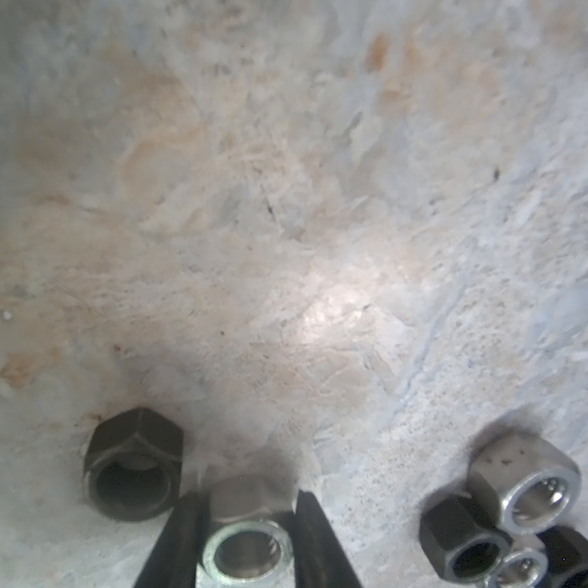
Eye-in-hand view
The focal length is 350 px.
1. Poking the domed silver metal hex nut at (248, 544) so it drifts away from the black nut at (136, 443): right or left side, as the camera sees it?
left
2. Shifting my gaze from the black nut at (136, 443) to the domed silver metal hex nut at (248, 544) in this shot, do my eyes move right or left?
right
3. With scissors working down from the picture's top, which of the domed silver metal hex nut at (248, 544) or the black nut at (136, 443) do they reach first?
the black nut
